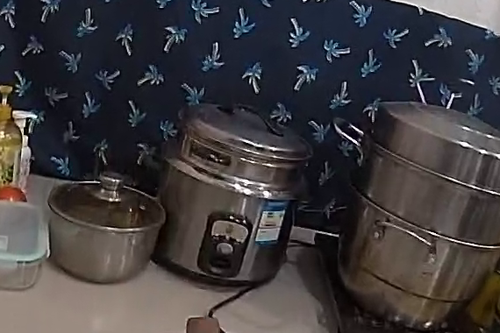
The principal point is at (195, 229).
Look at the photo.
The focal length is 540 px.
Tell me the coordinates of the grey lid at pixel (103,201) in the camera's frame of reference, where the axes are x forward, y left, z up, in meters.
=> [0.840, 0.152, 0.014]
